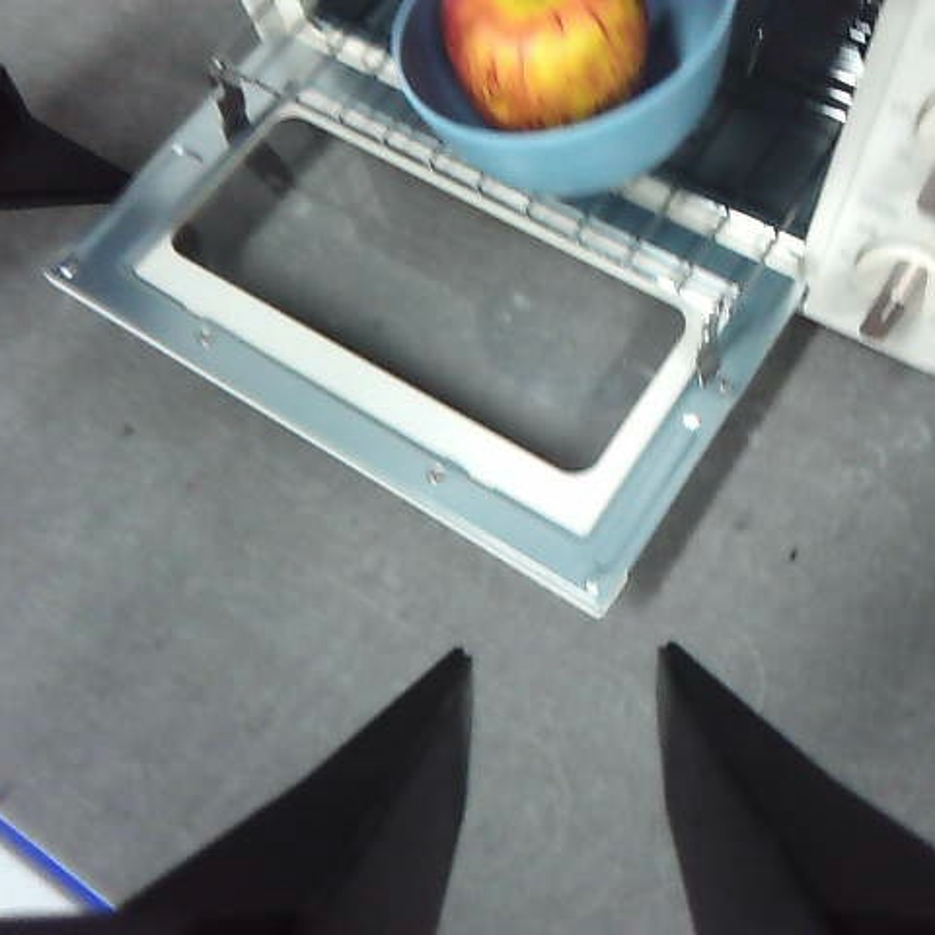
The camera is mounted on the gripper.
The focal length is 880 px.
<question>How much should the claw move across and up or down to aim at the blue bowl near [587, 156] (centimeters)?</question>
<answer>Correction is 0.8 cm to the right and 6.2 cm up.</answer>
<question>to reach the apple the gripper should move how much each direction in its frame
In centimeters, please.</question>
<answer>Should be 0.8 cm to the left, 9.1 cm up and 21.6 cm forward.</answer>
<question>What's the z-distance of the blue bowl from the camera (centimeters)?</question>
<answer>Looks like 28.7 cm.</answer>
